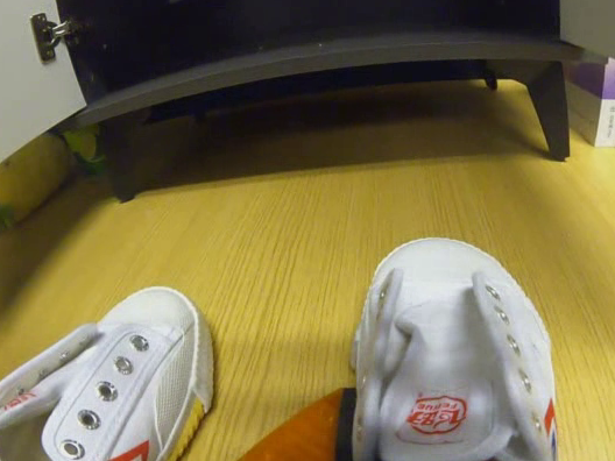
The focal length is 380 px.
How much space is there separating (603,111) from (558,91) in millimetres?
84

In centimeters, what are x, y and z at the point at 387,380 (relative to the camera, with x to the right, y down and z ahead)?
(2.6, 5.8, 11.6)

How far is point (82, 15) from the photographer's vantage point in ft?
0.95

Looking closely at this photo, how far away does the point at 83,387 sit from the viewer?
12.7 cm

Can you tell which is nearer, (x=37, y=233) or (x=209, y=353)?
(x=209, y=353)

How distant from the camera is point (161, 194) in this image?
15.59 inches

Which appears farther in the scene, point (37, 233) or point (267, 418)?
point (37, 233)

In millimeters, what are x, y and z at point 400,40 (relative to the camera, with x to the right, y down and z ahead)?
(75, -189, 279)

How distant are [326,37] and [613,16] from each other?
28.7 cm

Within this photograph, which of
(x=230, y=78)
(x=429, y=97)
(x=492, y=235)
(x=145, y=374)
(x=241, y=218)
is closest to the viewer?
(x=145, y=374)

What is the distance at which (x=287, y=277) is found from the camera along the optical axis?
0.828ft

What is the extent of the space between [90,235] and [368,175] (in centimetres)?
30.4

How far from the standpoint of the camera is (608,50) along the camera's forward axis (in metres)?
0.16

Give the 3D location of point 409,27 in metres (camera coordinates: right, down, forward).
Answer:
(0.106, -0.259, 0.350)

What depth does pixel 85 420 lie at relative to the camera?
116mm

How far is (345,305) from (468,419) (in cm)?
13.0

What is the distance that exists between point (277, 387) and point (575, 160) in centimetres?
34.6

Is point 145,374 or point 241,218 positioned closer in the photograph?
point 145,374

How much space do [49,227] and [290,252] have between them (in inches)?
13.93

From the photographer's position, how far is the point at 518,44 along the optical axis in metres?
0.23

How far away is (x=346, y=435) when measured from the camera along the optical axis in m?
0.10

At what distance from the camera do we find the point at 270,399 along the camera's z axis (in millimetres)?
179

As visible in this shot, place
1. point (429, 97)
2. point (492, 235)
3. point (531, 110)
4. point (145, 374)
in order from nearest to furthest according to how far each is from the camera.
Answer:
1. point (145, 374)
2. point (492, 235)
3. point (531, 110)
4. point (429, 97)
